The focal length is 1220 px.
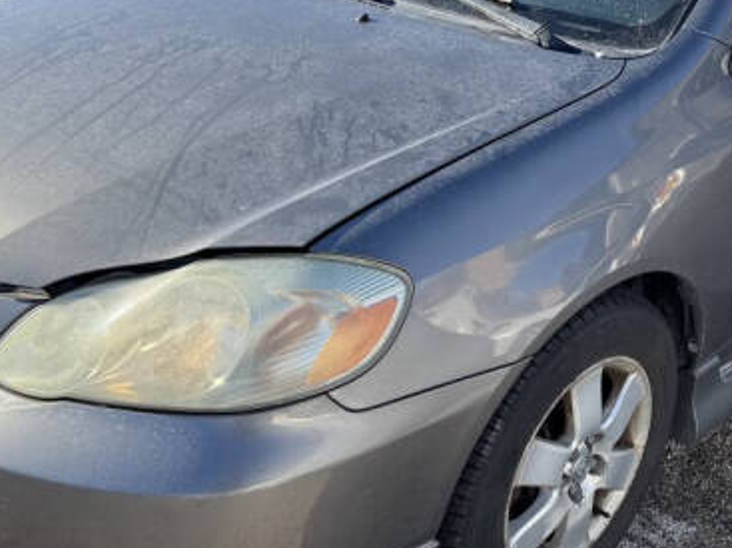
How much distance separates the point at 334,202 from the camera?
1.97 meters

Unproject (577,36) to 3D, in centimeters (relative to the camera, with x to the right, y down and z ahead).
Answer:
(43, -49, 246)

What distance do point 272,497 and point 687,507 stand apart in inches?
55.6

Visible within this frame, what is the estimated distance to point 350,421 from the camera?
184cm

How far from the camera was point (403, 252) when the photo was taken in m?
1.91

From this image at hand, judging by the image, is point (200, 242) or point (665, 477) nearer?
point (200, 242)

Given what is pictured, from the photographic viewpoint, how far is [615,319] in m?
2.24

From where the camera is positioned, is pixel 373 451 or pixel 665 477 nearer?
pixel 373 451

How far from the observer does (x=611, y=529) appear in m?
2.50

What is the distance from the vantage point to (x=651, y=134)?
226 cm

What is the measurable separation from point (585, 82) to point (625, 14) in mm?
310

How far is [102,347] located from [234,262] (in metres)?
0.23

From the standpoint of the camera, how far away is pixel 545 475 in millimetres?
2251

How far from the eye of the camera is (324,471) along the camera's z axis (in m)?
1.82

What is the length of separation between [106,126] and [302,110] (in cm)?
35

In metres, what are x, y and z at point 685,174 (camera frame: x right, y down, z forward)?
(0.62, -0.19, 2.32)

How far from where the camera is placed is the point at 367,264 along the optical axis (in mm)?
1891

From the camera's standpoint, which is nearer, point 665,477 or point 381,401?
point 381,401

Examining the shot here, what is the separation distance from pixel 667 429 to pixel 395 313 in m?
0.95

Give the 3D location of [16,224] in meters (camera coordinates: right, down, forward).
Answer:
(-0.56, -0.08, 2.02)
